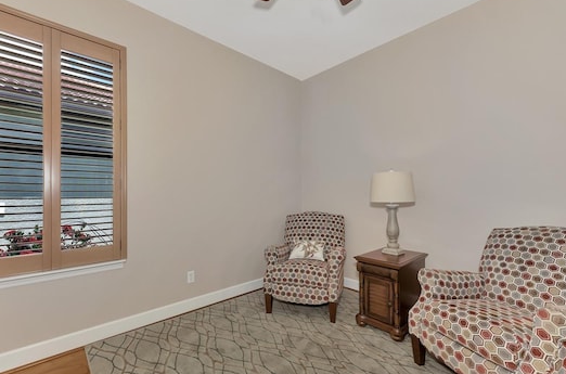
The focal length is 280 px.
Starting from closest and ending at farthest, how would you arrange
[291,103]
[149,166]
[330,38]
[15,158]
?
[15,158], [149,166], [330,38], [291,103]

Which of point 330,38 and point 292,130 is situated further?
point 292,130

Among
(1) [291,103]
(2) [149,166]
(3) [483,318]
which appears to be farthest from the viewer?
(1) [291,103]

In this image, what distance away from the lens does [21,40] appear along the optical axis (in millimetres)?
1999

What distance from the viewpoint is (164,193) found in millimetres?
2714

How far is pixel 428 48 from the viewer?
2935mm

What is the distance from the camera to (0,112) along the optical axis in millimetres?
1904

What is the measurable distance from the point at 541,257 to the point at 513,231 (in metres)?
0.28

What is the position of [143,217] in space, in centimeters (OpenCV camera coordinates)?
(-129, 28, 258)

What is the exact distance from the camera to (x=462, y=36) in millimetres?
2710

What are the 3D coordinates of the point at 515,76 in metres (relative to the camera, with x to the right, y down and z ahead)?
(1.93, -0.91, 2.41)

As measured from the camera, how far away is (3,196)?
1.89 m

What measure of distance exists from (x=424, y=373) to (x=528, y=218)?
1514 mm

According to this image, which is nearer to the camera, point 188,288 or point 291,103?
point 188,288

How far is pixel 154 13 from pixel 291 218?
2.61 meters

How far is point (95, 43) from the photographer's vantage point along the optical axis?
2340mm

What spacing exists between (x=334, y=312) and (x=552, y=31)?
2.87 meters

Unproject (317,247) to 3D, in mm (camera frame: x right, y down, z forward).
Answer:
(374, 676, 3105)

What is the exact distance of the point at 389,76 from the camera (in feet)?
10.6

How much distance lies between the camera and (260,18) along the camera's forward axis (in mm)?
2804

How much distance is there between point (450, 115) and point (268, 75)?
2188 millimetres

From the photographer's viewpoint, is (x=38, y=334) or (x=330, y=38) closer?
(x=38, y=334)

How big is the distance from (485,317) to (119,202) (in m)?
2.80
